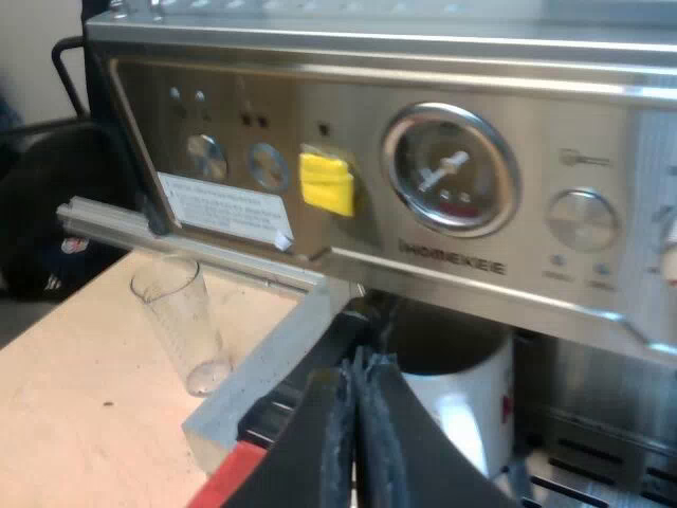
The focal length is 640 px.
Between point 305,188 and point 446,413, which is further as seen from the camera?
point 446,413

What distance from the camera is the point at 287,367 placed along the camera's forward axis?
0.482 m

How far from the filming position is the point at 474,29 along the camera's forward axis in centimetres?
18.7

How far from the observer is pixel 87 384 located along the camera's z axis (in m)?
0.587

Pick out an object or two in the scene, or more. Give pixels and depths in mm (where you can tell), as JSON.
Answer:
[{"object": "clear measuring glass", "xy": [186, 323]}, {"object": "wooden table", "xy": [74, 392], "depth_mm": 582}, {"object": "mug", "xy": [465, 407], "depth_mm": 321}]

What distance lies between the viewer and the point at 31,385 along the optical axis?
0.600 m

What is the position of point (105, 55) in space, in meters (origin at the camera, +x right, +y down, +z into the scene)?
(-0.097, -0.084, 0.260)

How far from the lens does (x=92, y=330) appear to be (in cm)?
65.2

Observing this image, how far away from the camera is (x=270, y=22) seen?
22.6cm

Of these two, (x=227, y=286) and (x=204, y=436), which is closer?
(x=204, y=436)

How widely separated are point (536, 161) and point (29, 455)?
501 mm

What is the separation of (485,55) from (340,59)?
4.7cm

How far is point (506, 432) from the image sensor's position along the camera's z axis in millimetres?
357

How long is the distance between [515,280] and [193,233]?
0.495ft

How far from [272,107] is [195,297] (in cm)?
31.7

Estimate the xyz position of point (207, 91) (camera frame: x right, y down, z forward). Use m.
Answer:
(-0.052, -0.064, 0.240)

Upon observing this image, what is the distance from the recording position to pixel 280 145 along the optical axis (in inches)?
9.26

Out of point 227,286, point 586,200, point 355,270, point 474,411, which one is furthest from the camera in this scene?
point 227,286
